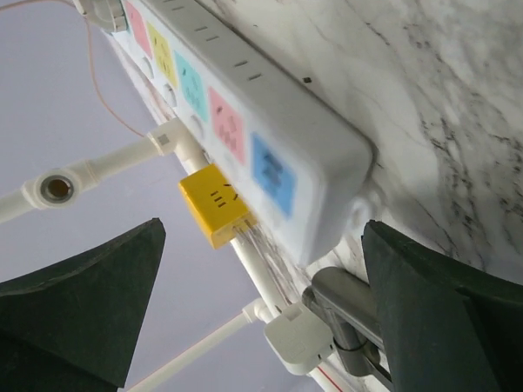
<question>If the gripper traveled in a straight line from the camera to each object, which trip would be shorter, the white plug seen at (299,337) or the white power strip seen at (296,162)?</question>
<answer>the white power strip</answer>
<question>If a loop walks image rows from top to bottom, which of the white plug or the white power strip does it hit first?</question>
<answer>the white power strip</answer>
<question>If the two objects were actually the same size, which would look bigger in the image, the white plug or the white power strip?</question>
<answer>the white power strip</answer>
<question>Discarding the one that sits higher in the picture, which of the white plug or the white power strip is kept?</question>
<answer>the white plug</answer>
